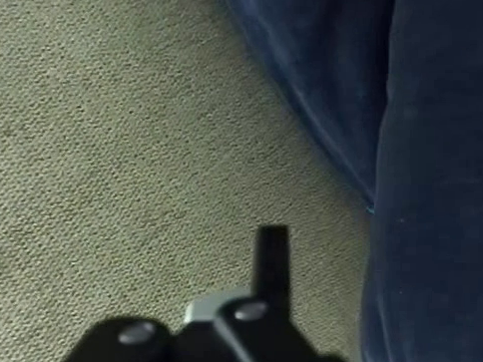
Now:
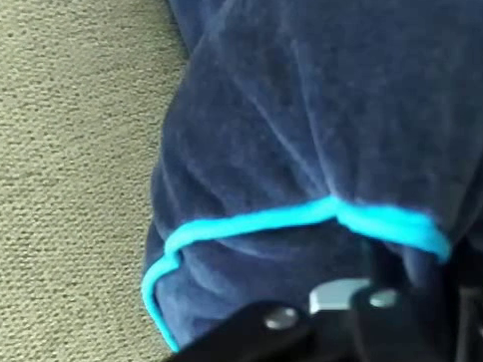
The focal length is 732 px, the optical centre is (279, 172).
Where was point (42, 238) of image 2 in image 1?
[183, 257]
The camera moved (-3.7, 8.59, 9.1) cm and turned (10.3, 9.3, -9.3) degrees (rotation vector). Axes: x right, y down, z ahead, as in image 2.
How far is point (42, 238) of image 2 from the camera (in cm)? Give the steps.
Match in image 1: (183, 257)
Lens distortion: small
With the camera's turn undone = (183, 257) rotated by (-10.3, -9.3, 9.3) degrees = (28, 372)
Shift in y = 372 - 238 = 134 px
Pixels from centre = 372 - 172 = 200 px
Depth = (focal length * move down - pixels from centre * move ahead) / shift = (732 * 8.59 - 200 * 9.1) / 134 = (6287.88 - 1820) / 134 = 4467.88 / 134 = 33.3 cm
